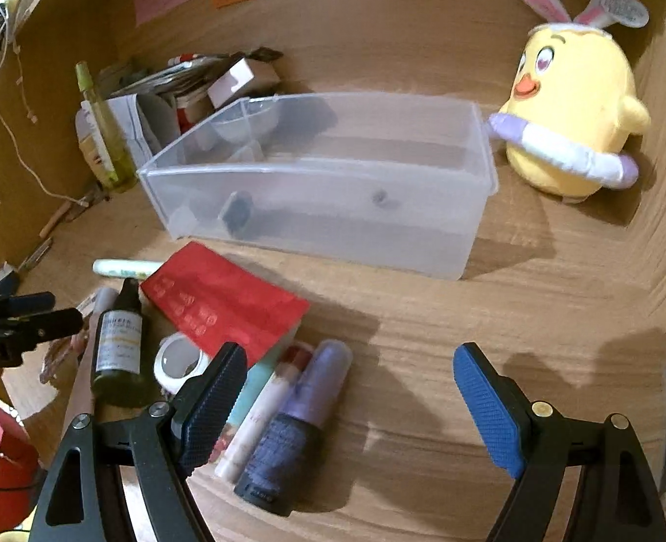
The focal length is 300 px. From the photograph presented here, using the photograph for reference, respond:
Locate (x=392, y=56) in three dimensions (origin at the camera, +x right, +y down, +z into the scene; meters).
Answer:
(0.070, -0.266, 0.301)

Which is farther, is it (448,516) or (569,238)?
(569,238)

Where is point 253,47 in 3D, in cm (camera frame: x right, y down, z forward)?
(-11.8, -31.7, 33.5)

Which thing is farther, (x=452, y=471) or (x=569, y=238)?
(x=569, y=238)

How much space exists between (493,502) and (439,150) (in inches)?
11.57

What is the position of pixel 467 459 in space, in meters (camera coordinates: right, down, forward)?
(0.063, 0.090, 0.113)

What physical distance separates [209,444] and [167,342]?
0.100 metres

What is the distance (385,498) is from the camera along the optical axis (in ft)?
0.353

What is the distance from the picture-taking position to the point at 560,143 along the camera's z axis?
6.33 inches

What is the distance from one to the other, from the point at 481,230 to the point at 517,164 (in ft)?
0.285

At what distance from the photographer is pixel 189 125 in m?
0.342

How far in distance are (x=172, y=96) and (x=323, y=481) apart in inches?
17.04

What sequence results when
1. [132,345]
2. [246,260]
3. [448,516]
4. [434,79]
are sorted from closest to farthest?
[448,516] < [132,345] < [246,260] < [434,79]

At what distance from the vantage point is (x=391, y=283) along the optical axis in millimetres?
194

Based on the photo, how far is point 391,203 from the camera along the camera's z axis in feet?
0.520

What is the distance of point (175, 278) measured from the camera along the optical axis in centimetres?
18.0

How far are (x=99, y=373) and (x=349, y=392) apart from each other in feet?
0.456

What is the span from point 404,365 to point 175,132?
394 millimetres

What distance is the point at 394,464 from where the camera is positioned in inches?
4.68

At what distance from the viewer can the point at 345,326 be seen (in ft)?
0.580

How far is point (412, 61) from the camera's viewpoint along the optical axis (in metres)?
0.298

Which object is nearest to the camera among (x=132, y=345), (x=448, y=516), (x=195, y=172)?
(x=448, y=516)

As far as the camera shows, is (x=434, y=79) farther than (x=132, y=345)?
Yes
